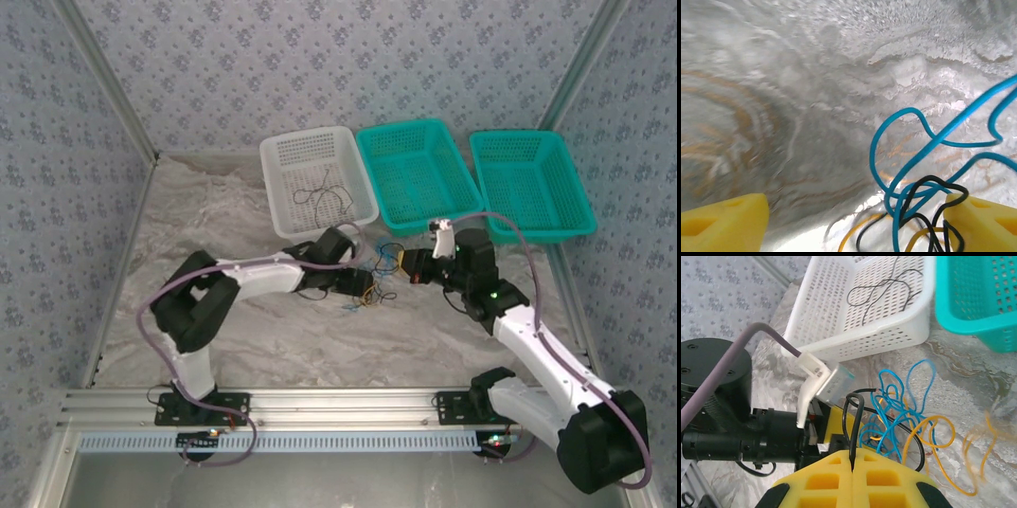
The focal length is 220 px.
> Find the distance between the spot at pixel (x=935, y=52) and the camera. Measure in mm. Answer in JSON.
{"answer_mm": 133}
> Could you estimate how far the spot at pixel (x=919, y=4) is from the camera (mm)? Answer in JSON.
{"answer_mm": 128}
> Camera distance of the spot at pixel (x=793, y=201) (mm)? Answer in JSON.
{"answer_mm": 106}
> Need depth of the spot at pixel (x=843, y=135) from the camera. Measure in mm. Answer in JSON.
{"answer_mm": 114}
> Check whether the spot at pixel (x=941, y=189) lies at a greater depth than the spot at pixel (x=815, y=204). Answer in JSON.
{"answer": true}
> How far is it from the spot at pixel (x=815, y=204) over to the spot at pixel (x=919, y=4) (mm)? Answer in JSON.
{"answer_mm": 127}
